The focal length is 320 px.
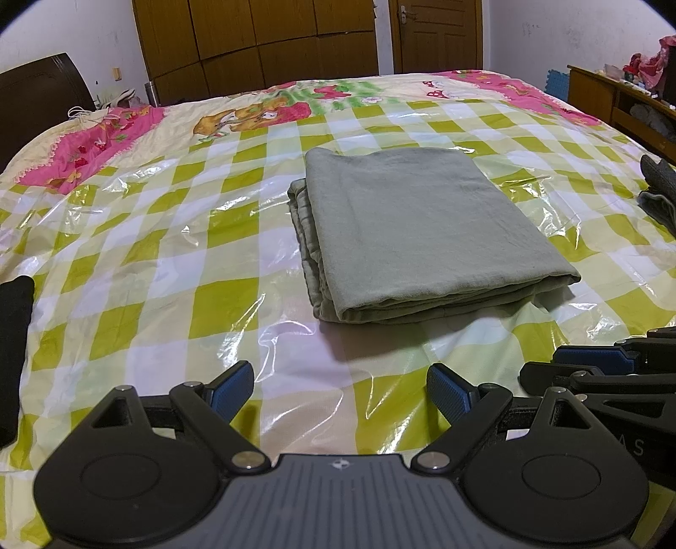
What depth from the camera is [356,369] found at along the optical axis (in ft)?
0.623

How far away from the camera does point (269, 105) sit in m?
0.742

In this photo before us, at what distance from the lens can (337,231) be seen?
22.0cm

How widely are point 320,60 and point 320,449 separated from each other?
2465 millimetres

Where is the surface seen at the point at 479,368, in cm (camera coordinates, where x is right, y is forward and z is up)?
(8.2, 16.9, -4.5)

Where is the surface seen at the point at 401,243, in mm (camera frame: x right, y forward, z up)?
(46, 228, 35)

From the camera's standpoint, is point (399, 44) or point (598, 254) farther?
point (399, 44)

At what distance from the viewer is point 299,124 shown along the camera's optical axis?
546 mm

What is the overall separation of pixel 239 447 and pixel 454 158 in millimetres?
367

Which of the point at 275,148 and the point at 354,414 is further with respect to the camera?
the point at 275,148

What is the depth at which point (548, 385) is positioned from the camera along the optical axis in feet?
0.427

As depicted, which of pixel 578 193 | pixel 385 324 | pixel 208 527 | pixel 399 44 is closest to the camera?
pixel 208 527

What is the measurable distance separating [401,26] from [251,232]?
9.842 ft

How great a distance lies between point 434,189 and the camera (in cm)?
29.0

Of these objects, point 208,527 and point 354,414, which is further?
point 354,414

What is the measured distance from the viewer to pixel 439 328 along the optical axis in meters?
0.206

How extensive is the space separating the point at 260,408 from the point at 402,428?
0.275 feet

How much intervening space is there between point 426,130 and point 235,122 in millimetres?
468

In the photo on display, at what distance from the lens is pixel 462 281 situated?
0.186 metres

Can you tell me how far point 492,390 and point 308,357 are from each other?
0.431 ft

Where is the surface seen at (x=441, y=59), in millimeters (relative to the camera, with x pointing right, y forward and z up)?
(976, 2299, 2233)

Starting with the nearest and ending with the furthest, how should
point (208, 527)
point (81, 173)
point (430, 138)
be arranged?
point (208, 527) → point (430, 138) → point (81, 173)

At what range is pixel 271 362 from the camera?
199 millimetres
